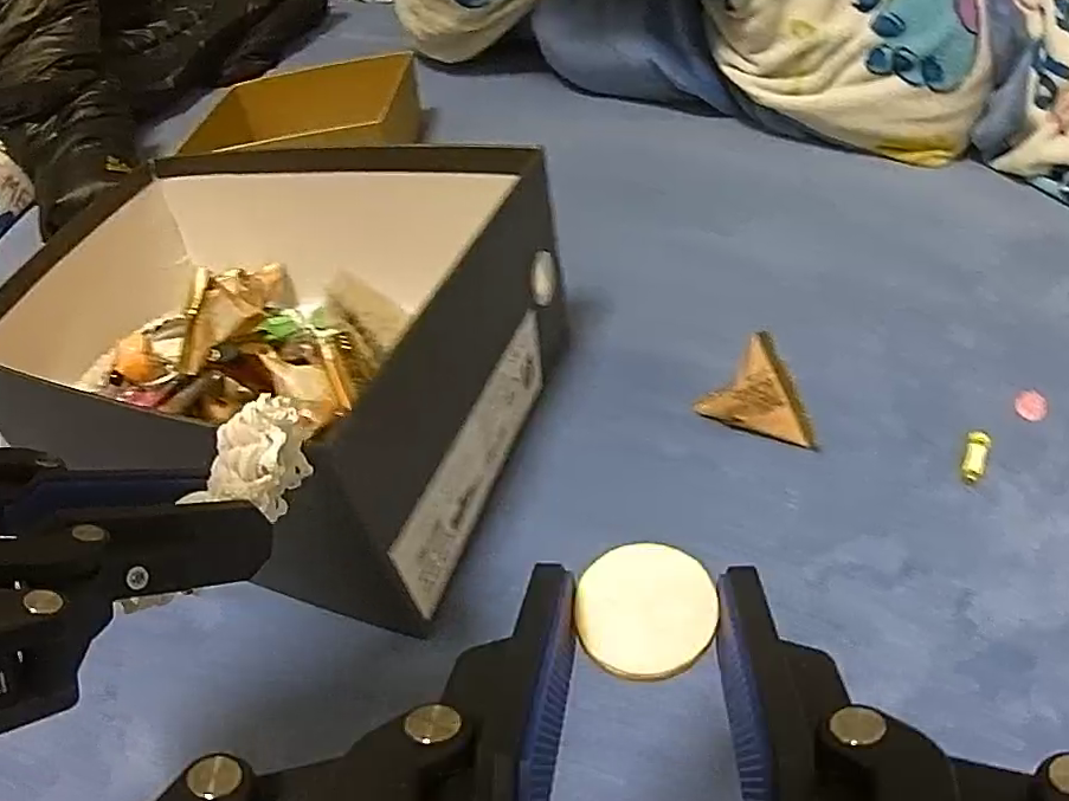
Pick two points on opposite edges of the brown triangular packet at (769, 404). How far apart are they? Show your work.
Actual size ~ 5.3 cm
Endpoints: (733, 374), (817, 444)
Size in pixels = sqrt((817 - 733)**2 + (444 - 374)**2) = 109 px
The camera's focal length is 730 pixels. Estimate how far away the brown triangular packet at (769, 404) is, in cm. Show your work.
Depth = focal length * actual size / size in pixels = 730 * 5.3 / 109 = 35.5 cm
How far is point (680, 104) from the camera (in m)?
0.66
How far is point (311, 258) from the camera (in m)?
0.43
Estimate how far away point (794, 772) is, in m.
0.07
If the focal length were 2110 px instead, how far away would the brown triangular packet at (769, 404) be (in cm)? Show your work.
Depth = focal length * actual size / size in pixels = 2110 * 5.3 / 109 = 102.6 cm
